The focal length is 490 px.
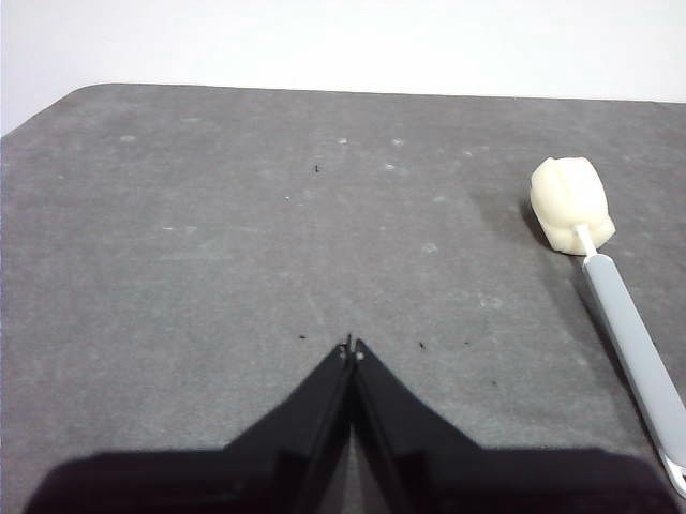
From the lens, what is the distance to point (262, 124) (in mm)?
586

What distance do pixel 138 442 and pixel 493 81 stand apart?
0.662m

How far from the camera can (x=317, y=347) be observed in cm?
28.5

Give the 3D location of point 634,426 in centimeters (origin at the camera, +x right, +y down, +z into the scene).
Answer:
(14.5, 8.7, 25.1)

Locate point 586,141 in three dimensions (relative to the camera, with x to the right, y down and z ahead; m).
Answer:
(0.283, -0.140, 0.588)

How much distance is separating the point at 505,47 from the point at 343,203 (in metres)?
0.412

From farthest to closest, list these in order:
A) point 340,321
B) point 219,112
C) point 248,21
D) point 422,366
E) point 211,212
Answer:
point 248,21, point 219,112, point 211,212, point 340,321, point 422,366

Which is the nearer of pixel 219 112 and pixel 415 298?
pixel 415 298

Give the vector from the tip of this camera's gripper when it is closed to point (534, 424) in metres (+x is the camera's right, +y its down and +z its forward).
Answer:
(0.093, 0.058, 0.116)

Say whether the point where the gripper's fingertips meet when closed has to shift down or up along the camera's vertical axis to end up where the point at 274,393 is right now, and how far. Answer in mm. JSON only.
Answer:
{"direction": "down", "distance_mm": 45}

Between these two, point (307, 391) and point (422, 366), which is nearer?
point (307, 391)

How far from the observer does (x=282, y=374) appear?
26.7cm

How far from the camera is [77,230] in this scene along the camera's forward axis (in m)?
0.375

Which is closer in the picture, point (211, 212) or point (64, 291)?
point (64, 291)

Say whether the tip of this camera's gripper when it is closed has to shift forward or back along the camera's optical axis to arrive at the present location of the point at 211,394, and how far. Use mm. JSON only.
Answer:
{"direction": "forward", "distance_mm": 121}

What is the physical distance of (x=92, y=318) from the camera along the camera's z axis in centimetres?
29.7

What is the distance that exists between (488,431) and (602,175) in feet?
1.233

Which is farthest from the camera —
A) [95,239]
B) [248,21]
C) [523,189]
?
[248,21]

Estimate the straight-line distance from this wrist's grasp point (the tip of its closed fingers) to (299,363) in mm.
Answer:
148

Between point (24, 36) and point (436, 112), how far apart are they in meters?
0.564

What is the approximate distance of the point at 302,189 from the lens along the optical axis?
1.490ft

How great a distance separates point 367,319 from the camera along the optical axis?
0.308 m

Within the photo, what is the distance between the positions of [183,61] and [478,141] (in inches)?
16.53

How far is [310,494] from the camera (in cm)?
7.7

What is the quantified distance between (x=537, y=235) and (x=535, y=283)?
0.235 ft

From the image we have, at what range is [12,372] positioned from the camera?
0.260 m

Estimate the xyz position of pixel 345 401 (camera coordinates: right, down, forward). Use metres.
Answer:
(-0.001, 0.033, 0.111)
